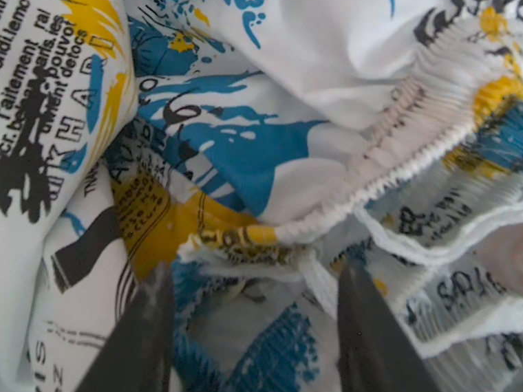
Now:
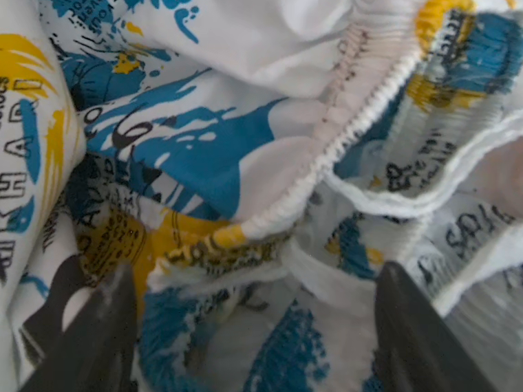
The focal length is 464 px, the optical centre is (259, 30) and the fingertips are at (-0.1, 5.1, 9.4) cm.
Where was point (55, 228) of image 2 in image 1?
[96, 177]
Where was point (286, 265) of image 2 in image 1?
[302, 273]
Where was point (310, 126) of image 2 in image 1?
[348, 156]
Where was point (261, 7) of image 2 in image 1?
[327, 34]
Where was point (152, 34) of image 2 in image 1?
[218, 27]
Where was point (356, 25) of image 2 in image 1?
[415, 79]
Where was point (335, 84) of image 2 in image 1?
[381, 126]
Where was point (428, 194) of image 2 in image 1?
[441, 248]
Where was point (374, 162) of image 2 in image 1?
[390, 201]
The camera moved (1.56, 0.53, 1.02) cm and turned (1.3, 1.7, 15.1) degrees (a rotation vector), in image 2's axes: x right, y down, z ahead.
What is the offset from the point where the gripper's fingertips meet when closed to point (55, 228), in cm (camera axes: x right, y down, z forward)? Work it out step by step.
In image 1: (96, 177)
Lens distortion: small
Corrected for the turn = (96, 177) rotated by (-1.3, -1.7, -15.1) degrees = (125, 230)
Shift in x = 125 - 55 = 70 px
Pixels from centre = 125 - 259 = -134 px
Depth = (focal length · move right - pixels from centre · move ahead) / shift = (464 · 1.56 - (-134) · 1.02) / 70 = (723.84 - (-136.68)) / 70 = 860.52 / 70 = 12.3 cm
Right of the camera ≈ -5.4 cm
Down from the camera ≈ 4.9 cm
From the fingertips = (right, down, depth) - fingertips = (-5.4, 4.9, 12.3) - (-0.1, 5.1, 9.4) = (-5.3, -0.2, 2.9) cm
Between the fingers? no
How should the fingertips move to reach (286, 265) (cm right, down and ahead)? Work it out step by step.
In image 1: (302, 273)
Lens distortion: small
Corrected for the turn = (302, 273) rotated by (-1.3, -1.7, -15.1) degrees = (352, 267)
Shift in x = 352 - 286 = 66 px
Pixels from centre = 352 - 259 = 93 px
Depth = (focal length · move right - pixels from centre · move ahead) / shift = (464 · 1.56 - 93 · 1.02) / 66 = (723.84 - 94.86) / 66 = 628.98 / 66 = 9.5 cm
Right of the camera ≈ 0.6 cm
Down from the camera ≈ 4.5 cm
From the fingertips = (right, down, depth) - fingertips = (0.6, 4.5, 9.5) - (-0.1, 5.1, 9.4) = (0.7, -0.6, 0.1) cm
Between the fingers? yes
